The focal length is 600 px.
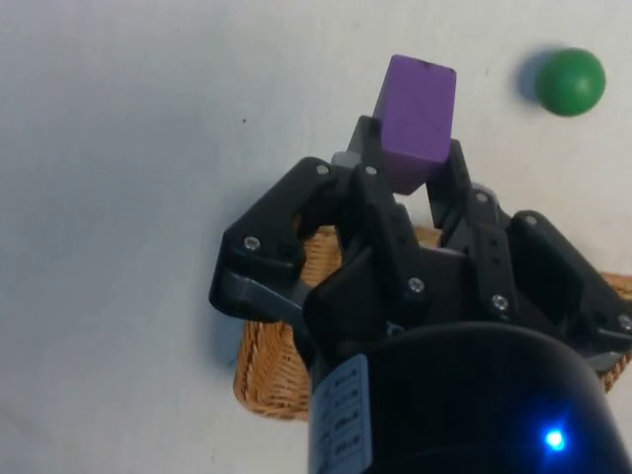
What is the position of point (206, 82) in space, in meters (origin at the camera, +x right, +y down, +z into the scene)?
(-0.074, -0.110, 0.402)

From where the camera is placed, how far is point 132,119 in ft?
1.355

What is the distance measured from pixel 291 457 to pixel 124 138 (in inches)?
14.08

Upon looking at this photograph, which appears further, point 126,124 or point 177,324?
point 177,324

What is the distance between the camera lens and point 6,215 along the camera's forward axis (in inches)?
17.57

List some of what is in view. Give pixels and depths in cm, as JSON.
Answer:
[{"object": "purple block", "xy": [417, 118], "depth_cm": 21.3}, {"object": "basket", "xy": [272, 379], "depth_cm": 49.9}]

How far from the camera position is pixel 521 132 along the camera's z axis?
1.431 feet

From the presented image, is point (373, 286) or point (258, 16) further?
point (258, 16)

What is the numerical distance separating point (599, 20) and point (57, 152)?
1.235 feet

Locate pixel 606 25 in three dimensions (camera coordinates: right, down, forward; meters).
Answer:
(0.190, -0.146, 0.399)

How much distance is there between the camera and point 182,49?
1.281 feet

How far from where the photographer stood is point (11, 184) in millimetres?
434

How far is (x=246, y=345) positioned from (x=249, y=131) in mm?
156

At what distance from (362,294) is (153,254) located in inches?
13.97

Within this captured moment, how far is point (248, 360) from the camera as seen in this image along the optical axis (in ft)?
1.493

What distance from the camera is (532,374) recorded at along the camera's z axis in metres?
0.112

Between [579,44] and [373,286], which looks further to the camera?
[579,44]

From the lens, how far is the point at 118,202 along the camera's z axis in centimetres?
44.5
